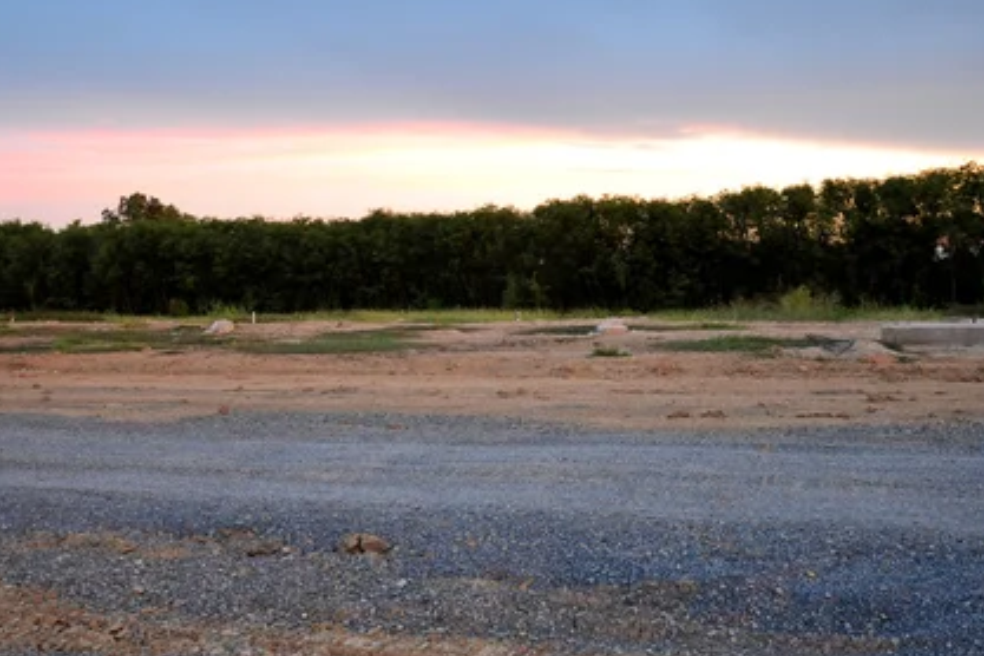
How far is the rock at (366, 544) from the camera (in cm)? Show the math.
Edges: (339, 543), (391, 544)
Actual size ≈ 31.5 cm
Apparent size = sqrt((391 - 339)^2 + (544 - 543)^2) = 52 px
Focal length ≈ 1090 px
Distance = focal length * actual size / apparent size = 1090 * 31.5 / 52 = 660.3 cm
